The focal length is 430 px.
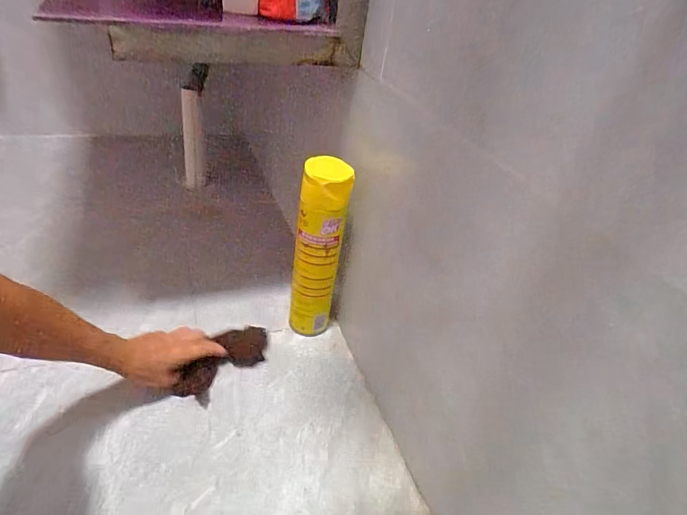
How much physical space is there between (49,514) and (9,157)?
101.8 cm

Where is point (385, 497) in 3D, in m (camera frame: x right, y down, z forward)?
(0.047, 0.283, 0.499)

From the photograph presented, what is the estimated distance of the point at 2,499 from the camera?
1.372 ft

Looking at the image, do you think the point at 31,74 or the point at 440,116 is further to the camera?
the point at 31,74

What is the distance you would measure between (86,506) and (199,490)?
117 millimetres

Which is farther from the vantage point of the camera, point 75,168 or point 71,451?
point 75,168

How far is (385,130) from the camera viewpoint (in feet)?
1.817

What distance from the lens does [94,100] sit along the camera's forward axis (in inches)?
41.26

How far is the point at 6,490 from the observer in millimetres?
425

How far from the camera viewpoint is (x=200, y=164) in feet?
3.367

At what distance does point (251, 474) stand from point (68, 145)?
40.43 inches

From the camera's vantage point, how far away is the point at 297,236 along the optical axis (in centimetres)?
58.5

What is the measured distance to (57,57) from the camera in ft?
3.256

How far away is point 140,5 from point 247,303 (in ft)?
1.975

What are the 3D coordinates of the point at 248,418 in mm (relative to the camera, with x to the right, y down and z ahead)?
(-127, 213, 550)

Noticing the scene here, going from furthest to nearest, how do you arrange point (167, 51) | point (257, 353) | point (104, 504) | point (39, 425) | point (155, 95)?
point (155, 95), point (167, 51), point (257, 353), point (39, 425), point (104, 504)

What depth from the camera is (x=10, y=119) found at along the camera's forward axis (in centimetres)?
106.5

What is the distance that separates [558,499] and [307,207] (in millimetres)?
439

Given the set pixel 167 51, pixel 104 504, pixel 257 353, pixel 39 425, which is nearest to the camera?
pixel 104 504

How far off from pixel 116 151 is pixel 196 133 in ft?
0.875

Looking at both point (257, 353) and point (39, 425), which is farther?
point (257, 353)

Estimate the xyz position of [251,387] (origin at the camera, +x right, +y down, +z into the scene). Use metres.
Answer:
(-0.131, 0.183, 0.588)

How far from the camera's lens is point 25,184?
1090 millimetres
